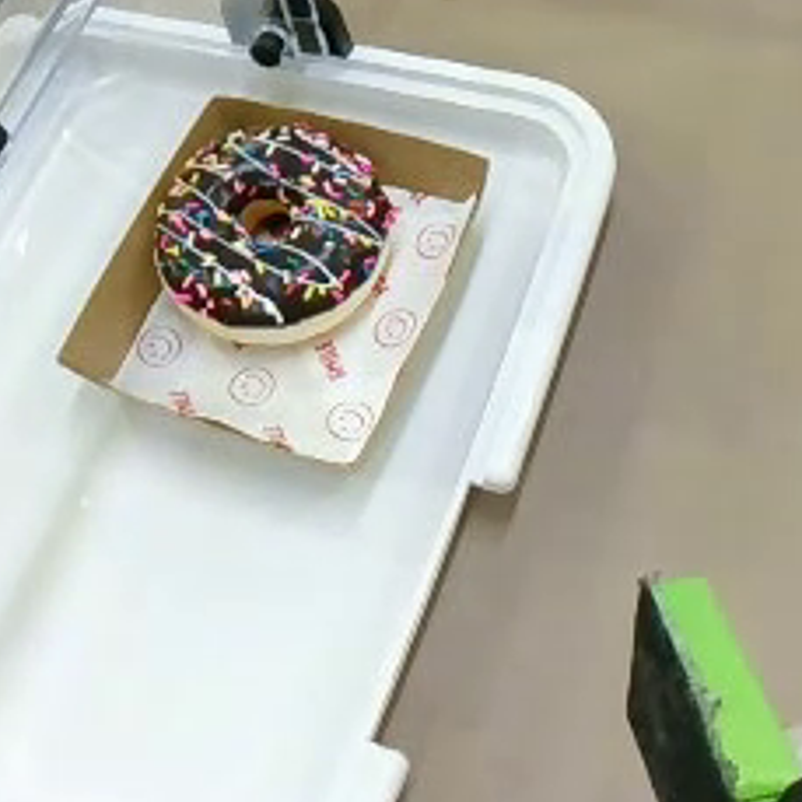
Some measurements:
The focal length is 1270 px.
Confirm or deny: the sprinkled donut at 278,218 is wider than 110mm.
no
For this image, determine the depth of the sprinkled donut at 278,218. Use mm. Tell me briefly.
Along the camera's viewing axis, the sprinkled donut at 278,218 is 497mm out.
